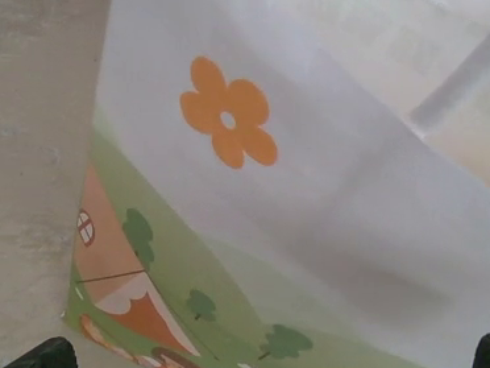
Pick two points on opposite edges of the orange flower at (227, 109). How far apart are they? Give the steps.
Actual size ≈ 2.5 cm
Endpoints: (191, 69), (274, 163)
Size in the image = sqrt((274 - 191)^2 + (163 - 69)^2) = 125 px
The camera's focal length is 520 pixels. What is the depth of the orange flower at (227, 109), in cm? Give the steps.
Distance from the camera = focal length * actual size / size in the image = 520 * 2.5 / 125 = 10.4 cm
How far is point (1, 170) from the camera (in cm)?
33.8
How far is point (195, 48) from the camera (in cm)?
9.9
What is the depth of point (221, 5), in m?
0.09
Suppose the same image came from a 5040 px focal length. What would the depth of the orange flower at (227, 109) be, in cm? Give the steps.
Distance from the camera = focal length * actual size / size in the image = 5040 * 2.5 / 125 = 100.8 cm
